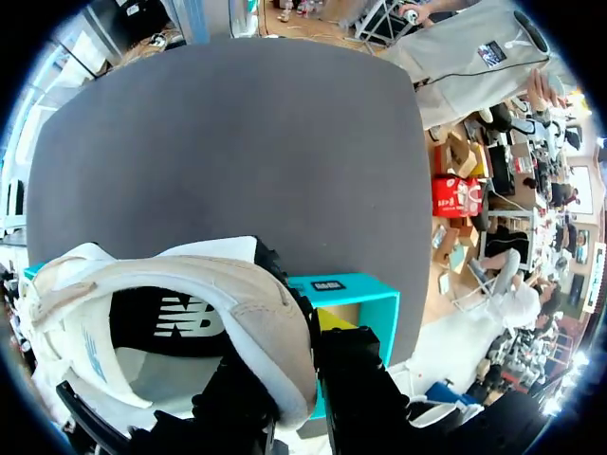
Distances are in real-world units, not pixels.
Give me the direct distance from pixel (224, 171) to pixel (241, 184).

4.7 cm

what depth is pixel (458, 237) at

Approximately 125.7 cm.

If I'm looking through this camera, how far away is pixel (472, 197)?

110.8 cm, roughly.

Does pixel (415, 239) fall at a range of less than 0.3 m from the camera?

No.

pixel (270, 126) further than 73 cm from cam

No.

